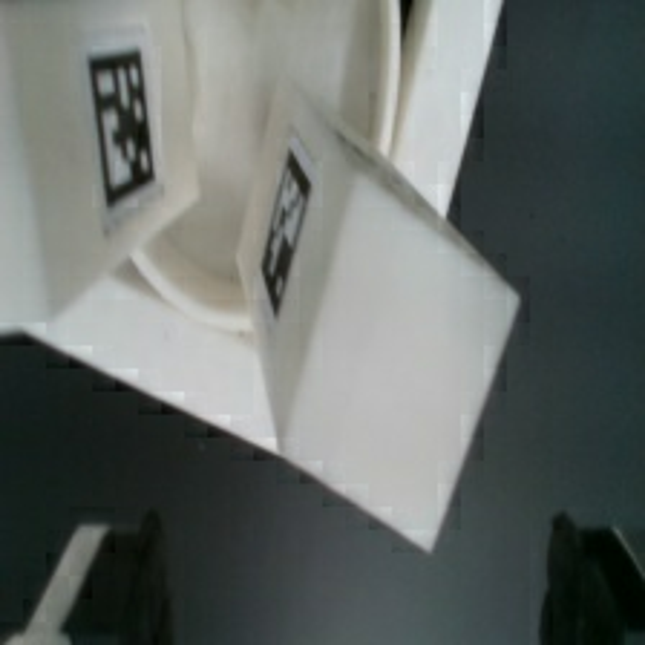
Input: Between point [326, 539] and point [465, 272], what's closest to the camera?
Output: point [465, 272]
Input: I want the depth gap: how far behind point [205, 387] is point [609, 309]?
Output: ~34 millimeters
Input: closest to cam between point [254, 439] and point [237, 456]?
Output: point [254, 439]
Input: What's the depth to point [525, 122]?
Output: ~178 millimeters
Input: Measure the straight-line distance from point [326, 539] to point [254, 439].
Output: ~63 millimeters
